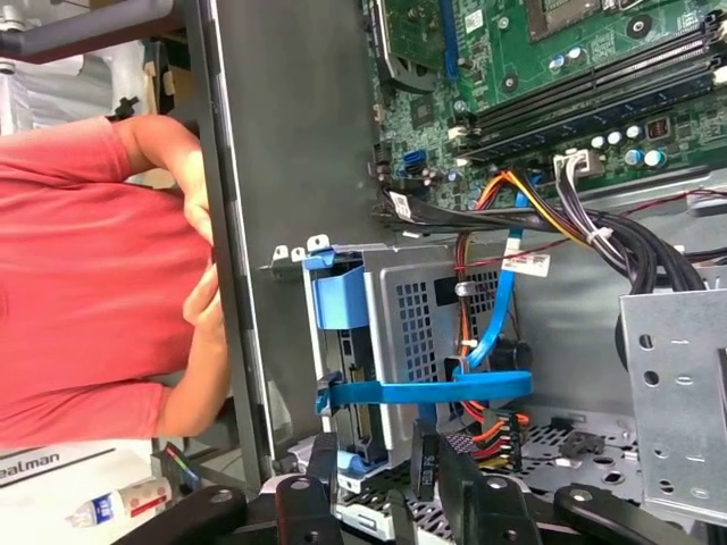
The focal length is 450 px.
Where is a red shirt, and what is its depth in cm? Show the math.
Position in the image: (80, 285)
Edge pixels: (105, 119), (105, 437)
Span in the image = 437 − 119 = 318 px
Physical span ≈ 50.6 cm
Depth = focal length × physical span ÷ span in the image = 450 × 50.6 ÷ 318 = 71.6 cm
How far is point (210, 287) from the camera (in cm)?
51.9
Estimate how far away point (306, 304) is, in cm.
31.1
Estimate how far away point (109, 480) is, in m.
2.210
